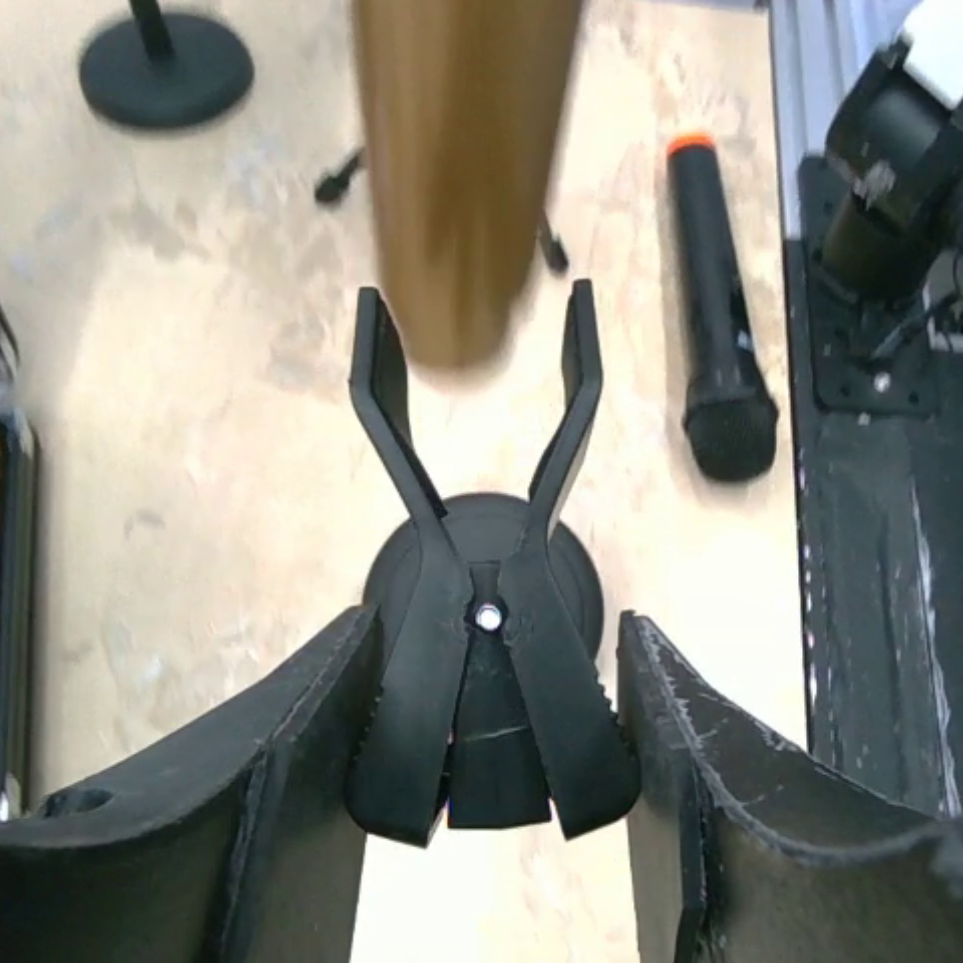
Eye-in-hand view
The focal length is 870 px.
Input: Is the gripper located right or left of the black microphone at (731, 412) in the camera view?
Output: left
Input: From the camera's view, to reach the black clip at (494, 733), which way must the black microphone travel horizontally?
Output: left
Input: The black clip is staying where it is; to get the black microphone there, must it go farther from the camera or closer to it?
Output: closer
